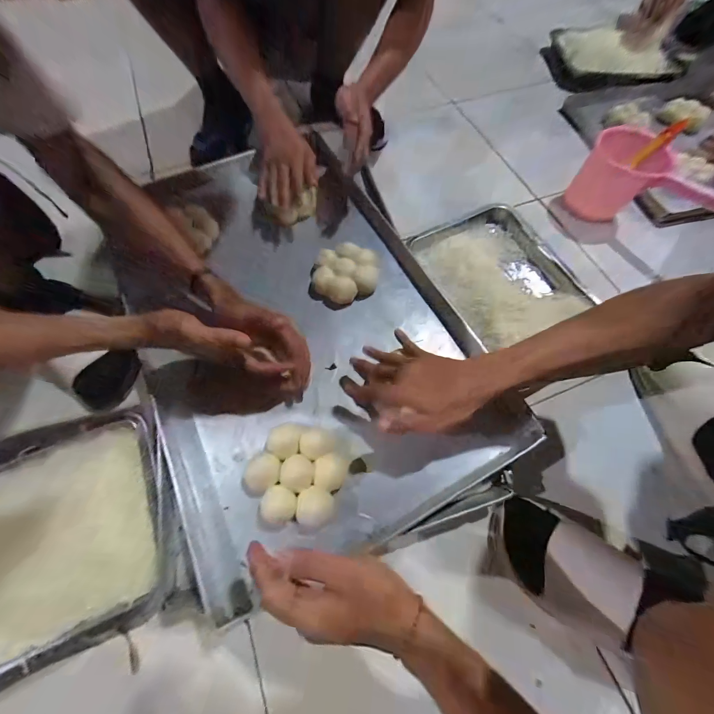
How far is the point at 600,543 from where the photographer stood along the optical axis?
382 mm

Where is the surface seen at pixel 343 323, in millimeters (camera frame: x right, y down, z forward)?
(-22, -53, 483)

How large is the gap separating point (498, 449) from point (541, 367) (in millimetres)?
149

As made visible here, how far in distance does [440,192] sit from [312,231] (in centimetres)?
79.1

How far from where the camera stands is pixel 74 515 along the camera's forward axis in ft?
1.199

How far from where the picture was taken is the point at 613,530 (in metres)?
0.420

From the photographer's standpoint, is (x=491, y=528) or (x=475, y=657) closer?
(x=475, y=657)

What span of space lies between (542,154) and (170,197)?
1.072m

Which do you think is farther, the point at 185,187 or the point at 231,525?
the point at 185,187

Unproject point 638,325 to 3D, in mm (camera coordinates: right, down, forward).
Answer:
(267, -29, 284)

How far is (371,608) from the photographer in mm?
232

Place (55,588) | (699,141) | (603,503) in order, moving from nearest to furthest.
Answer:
(55,588), (603,503), (699,141)

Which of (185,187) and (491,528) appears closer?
(491,528)

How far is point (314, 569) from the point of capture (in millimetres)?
247

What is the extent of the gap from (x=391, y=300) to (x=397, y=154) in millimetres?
757

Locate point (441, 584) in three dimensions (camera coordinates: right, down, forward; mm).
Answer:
(112, 301, 397)

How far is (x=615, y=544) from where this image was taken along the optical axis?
0.409 meters

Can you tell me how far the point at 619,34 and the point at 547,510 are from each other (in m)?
1.292

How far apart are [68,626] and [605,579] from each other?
62.8cm

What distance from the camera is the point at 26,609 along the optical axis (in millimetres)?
329

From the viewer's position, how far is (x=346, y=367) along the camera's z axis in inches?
17.93

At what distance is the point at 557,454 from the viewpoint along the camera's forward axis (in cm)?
46.5

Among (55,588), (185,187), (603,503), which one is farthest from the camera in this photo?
(185,187)
